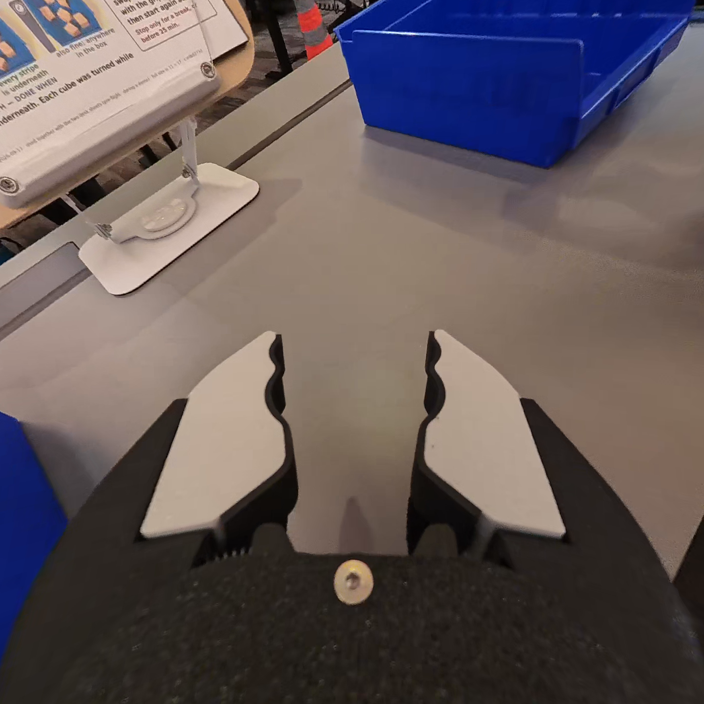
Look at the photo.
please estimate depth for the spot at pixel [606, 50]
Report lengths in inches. 14.5 in
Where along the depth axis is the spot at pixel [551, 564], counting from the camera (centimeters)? 5.3 cm
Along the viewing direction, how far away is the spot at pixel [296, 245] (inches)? 13.8 in
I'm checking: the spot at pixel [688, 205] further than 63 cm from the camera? nope
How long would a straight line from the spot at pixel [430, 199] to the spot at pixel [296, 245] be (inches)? 5.9 in
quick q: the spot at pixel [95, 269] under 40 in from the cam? yep
